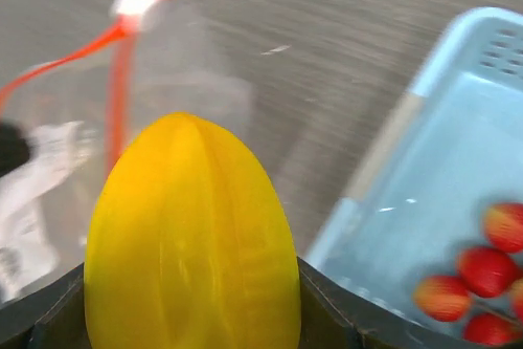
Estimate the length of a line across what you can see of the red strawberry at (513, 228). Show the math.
True size ~ 3.3 cm
Endpoints: (513, 203), (513, 252)
Size in the image = 252 - 203 = 49 px
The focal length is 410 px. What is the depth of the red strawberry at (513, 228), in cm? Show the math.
Distance = focal length * true size / size in the image = 410 * 3.3 / 49 = 27.6 cm
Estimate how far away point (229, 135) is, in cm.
12.6
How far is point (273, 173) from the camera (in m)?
0.387
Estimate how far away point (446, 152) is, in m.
0.327
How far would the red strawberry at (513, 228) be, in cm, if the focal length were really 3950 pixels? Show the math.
Distance = focal length * true size / size in the image = 3950 * 3.3 / 49 = 266.0 cm
